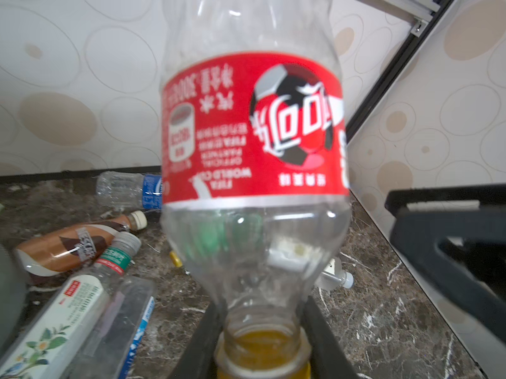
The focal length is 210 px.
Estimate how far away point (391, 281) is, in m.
0.526
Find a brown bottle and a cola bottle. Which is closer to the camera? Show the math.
Brown bottle: pixel (57, 251), depth: about 29.8 cm
Cola bottle: pixel (251, 138), depth: about 6.8 cm
Compare the depths: 6.8 < 29.8
Closer: cola bottle
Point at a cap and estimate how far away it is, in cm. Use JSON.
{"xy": [124, 237], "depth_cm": 34.8}
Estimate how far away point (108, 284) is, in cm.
29.9
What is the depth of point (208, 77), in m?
0.072
